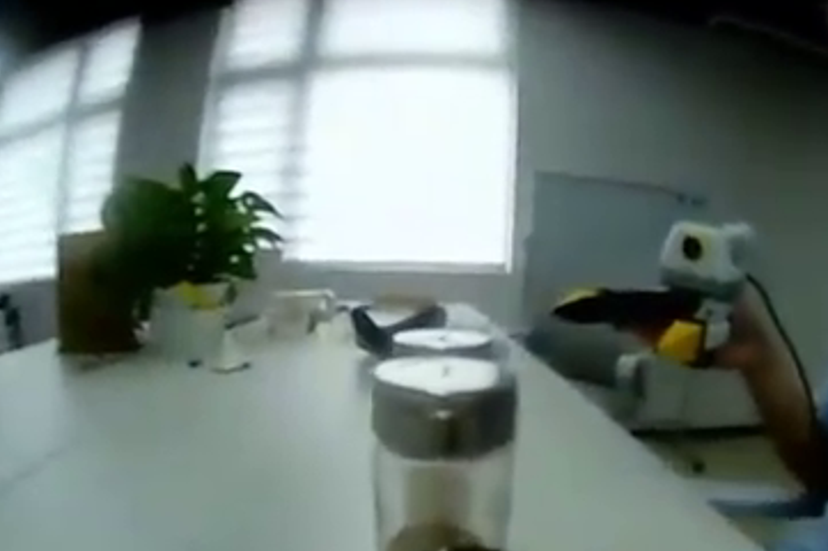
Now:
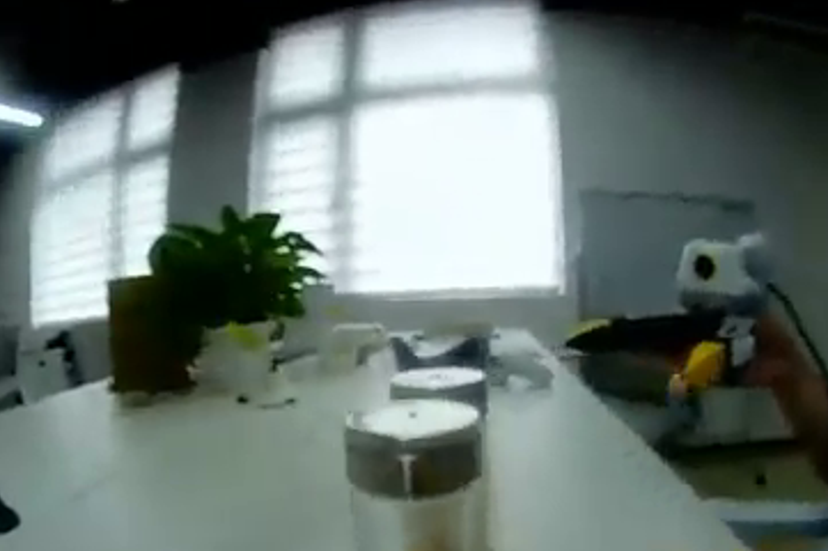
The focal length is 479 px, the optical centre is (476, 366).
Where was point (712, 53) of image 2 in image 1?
[679, 48]
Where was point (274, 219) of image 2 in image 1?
[233, 178]
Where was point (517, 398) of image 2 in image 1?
hidden
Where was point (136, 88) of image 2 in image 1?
[94, 40]
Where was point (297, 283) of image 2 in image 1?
[250, 245]
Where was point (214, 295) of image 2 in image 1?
[168, 253]
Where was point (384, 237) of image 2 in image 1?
[331, 205]
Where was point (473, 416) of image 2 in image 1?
[501, 375]
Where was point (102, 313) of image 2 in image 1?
[45, 273]
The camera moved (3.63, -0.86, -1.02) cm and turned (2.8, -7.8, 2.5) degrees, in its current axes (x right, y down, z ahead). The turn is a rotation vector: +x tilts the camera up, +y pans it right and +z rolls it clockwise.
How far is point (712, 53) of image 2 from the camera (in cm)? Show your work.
In image 1: (679, 48)
Lens distortion: too large to triangulate
Depth by eye ≈ 208.0 cm
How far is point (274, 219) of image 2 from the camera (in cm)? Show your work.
In image 1: (233, 178)
Lens distortion: too large to triangulate
Depth by eye ≈ 87.9 cm
